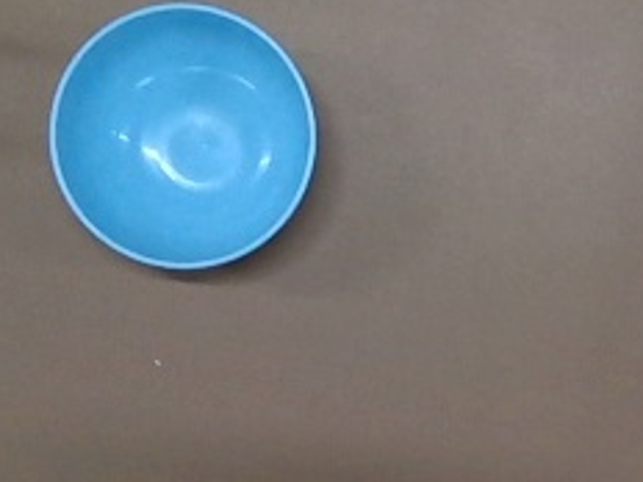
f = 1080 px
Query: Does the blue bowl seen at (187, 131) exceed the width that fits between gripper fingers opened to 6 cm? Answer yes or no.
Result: Yes
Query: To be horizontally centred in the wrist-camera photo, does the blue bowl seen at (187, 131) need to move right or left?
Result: Right
